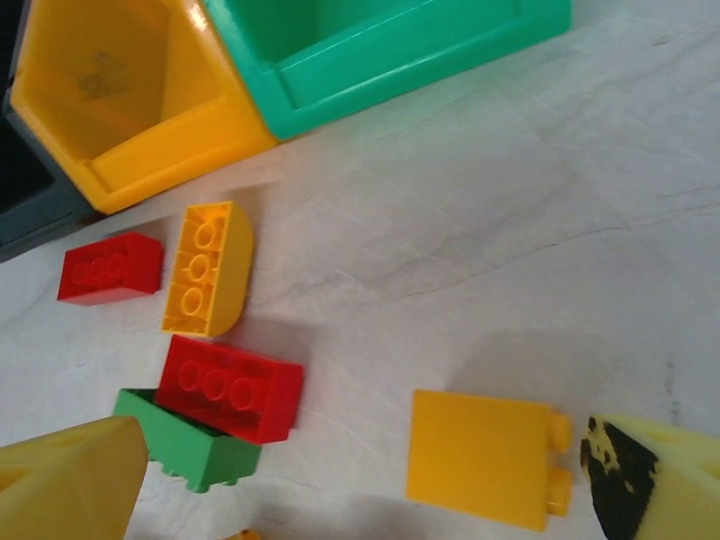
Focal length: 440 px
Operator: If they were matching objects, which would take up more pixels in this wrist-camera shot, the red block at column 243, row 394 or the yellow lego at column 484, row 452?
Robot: the yellow lego
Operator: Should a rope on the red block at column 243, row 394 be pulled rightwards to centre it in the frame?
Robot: yes
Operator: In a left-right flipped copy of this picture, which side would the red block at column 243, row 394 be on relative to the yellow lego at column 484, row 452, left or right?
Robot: right
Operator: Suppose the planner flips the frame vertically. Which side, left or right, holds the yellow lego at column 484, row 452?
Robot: right
